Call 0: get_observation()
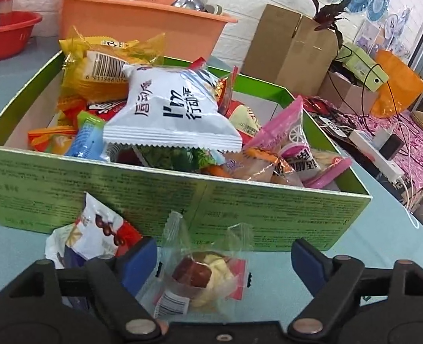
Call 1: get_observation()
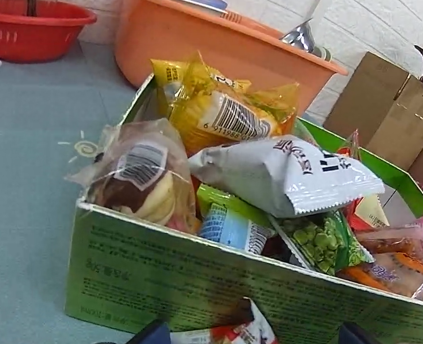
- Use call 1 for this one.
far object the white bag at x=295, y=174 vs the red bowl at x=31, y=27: red bowl
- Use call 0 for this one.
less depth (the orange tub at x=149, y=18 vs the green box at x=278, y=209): green box
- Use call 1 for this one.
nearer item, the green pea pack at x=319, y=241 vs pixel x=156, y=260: pixel x=156, y=260
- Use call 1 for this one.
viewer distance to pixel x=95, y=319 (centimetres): 14.8
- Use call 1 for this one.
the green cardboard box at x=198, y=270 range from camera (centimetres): 12.9
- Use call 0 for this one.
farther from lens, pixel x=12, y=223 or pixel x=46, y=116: pixel x=46, y=116
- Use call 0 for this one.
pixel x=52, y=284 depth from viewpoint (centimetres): 7.5
